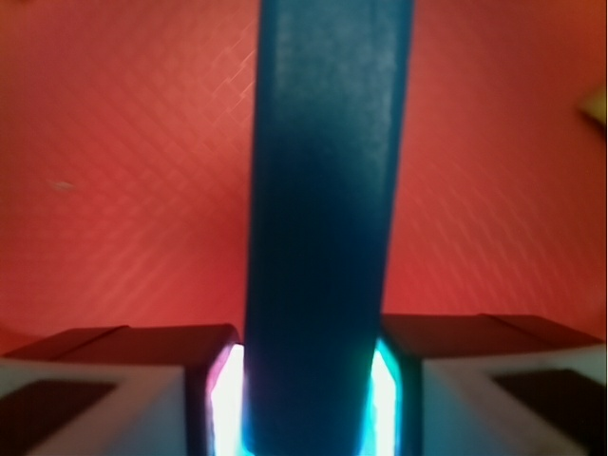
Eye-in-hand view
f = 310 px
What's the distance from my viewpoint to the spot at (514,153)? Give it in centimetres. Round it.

About 13 cm from the camera.

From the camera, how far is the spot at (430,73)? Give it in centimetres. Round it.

It's roughly 12 cm from the lens.

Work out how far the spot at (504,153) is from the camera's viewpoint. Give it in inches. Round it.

Close to 5 in.

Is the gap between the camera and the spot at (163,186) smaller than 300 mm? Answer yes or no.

yes

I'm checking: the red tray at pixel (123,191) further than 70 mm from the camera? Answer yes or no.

yes

